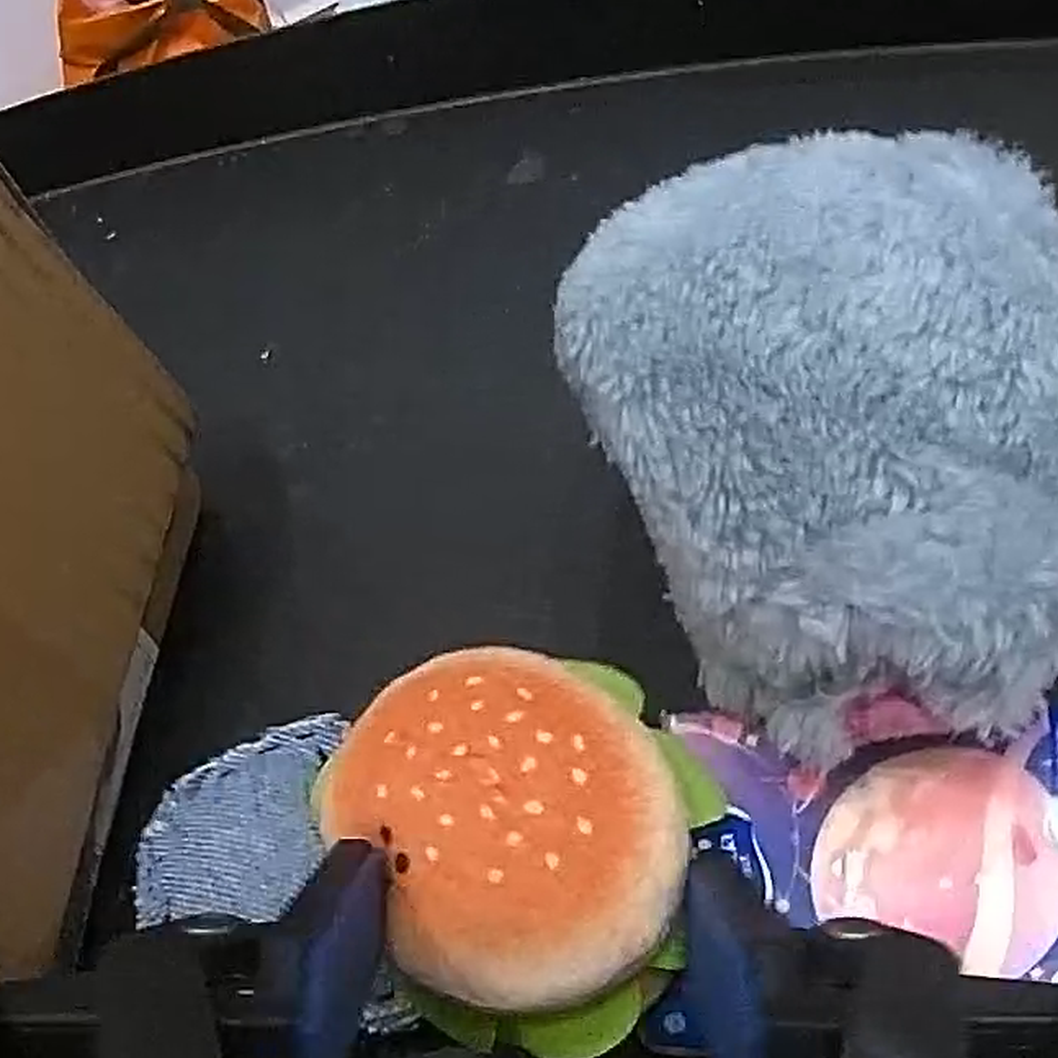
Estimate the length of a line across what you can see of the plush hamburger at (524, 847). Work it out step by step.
Real span ≈ 4.7 cm
Edge pixels: (419, 664), (607, 990)
Span in pixels = √((607 − 419)² + (990 − 664)²) = 376 px
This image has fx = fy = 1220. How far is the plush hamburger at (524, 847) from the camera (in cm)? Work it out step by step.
Depth = focal length × real span ÷ span in pixels = 1220 × 4.7 ÷ 376 = 15.2 cm
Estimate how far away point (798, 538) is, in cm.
14.7
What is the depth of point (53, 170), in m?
0.35
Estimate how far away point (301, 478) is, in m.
0.26
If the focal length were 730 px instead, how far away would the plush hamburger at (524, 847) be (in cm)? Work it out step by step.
Depth = focal length × real span ÷ span in pixels = 730 × 4.7 ÷ 376 = 9.1 cm
